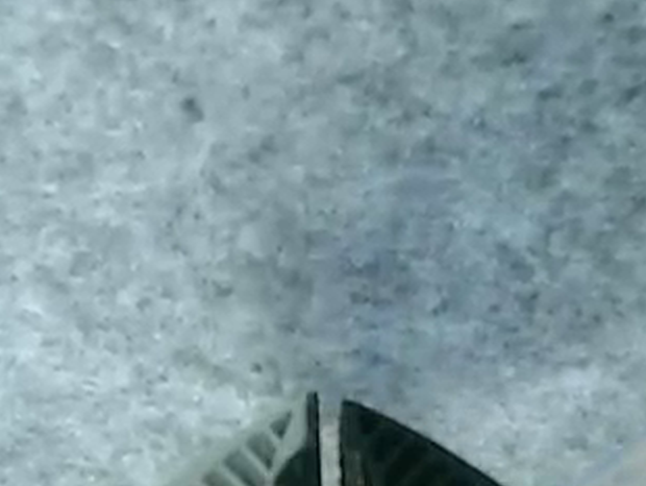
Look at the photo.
- pixel (319,11) distance from lens: 0.094 m
- sensor-to-grey worktop at pixel (349,26) distance: 0.095 m
- which farther pixel (459,288) vs pixel (605,484): pixel (605,484)
